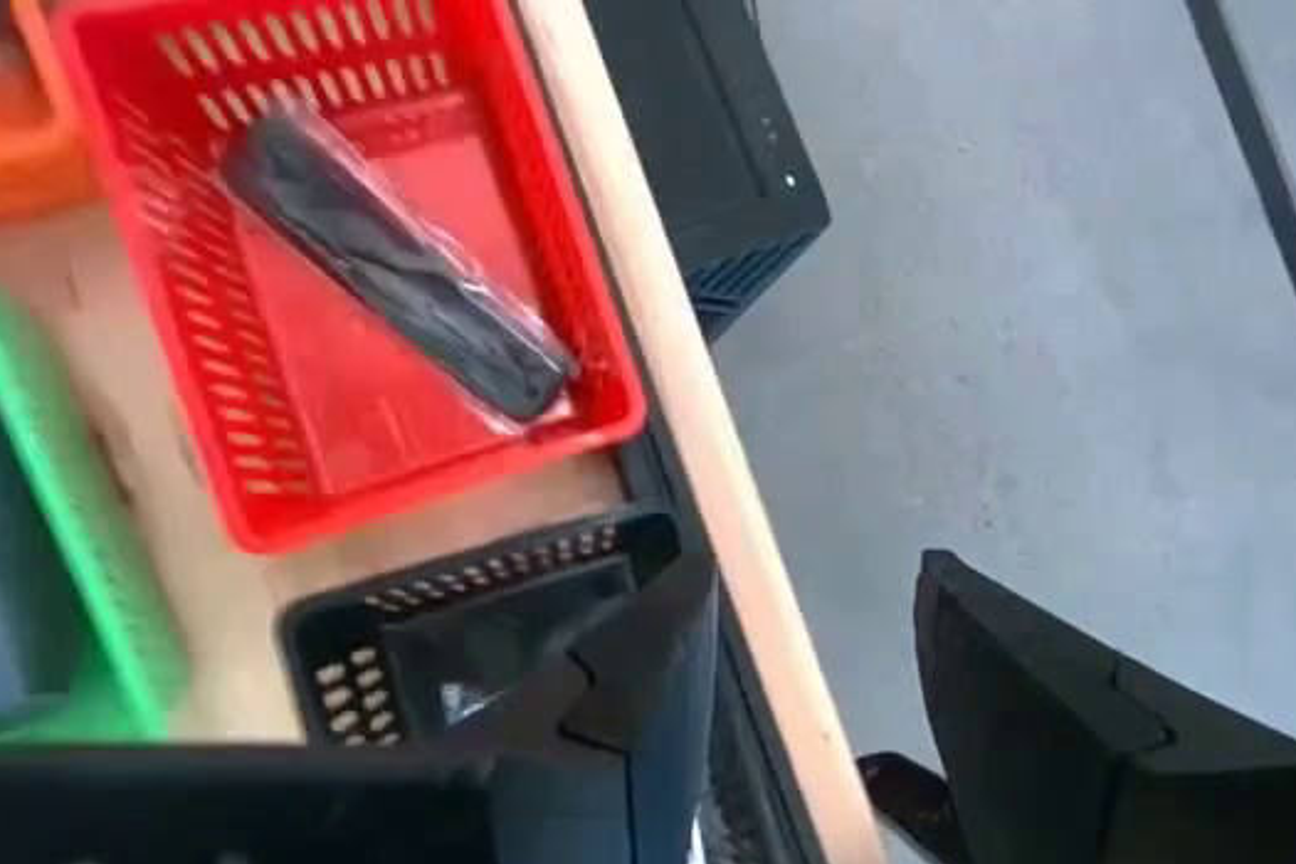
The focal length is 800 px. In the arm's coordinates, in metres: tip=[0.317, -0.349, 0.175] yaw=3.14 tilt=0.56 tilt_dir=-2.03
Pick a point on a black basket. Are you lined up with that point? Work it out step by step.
Black basket: pixel (455, 635)
Going straight down, the gripper lands at: (633, 568)
Error right in the image ≈ -0.058 m
Error up in the image ≈ -0.022 m
Image right, in the arm's axes = (cos(yaw), sin(yaw)) = (cos(3.14), sin(3.14)) = (-1.000, 0.002)
Image up, in the arm's axes = (-sin(yaw), cos(yaw)) = (-0.002, -1.000)
Move = error right × image right + error up × image up = -0.058 × (-1.000, 0.002) + (-0.022) × (-0.002, -1.000) = (0.058, 0.022) m
New position = tip + move = (0.317, -0.349) + (0.058, 0.022) = (0.375, -0.327) m
Distance to move = √(0.058² + 0.022²) = 0.062 m
Lined up (within 0.02 m)? 0.062 ≥ 0.02, so no
